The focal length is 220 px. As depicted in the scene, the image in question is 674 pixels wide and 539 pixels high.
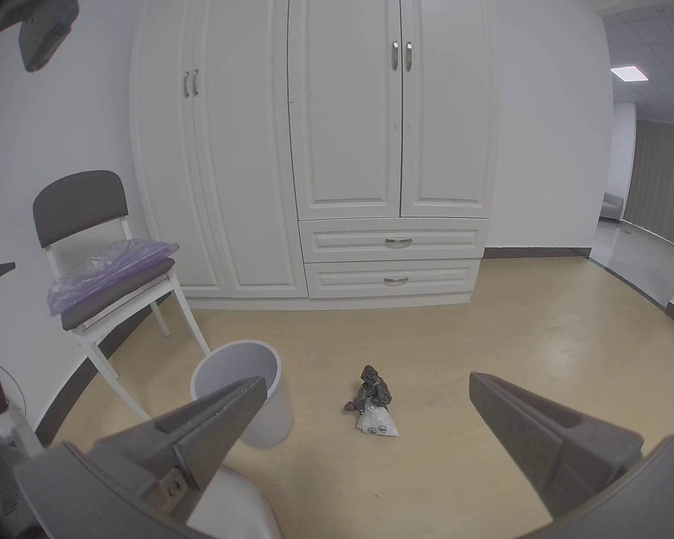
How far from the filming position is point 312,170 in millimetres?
774

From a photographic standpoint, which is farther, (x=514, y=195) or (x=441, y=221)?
(x=514, y=195)

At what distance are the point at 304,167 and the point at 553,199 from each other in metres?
1.788

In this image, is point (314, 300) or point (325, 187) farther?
point (314, 300)

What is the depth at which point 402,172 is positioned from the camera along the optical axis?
2.461 ft

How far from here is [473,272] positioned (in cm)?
90.8

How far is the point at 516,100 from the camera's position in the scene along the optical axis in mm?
920

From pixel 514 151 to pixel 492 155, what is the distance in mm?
759

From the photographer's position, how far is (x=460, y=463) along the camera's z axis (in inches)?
15.71

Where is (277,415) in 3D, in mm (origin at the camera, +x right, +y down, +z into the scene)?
(-151, 352, 476)

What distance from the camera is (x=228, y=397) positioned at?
0.232 feet

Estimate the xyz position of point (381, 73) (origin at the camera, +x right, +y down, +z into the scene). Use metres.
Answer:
(0.135, -0.671, 0.594)

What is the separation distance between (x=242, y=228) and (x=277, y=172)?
278 mm

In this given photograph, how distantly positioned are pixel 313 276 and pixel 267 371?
475 millimetres

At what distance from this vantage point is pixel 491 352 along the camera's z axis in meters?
0.706

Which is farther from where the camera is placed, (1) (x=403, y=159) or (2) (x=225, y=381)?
(1) (x=403, y=159)

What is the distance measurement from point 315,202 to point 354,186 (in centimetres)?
16.0

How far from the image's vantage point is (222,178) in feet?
2.631

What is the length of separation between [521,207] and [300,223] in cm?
152.2

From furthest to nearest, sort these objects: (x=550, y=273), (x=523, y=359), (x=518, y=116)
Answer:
1. (x=550, y=273)
2. (x=518, y=116)
3. (x=523, y=359)

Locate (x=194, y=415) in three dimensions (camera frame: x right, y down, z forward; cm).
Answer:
(-4.5, 4.4, 5.5)

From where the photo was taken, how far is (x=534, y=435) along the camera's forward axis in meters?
0.040

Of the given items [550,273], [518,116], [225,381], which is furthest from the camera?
[550,273]
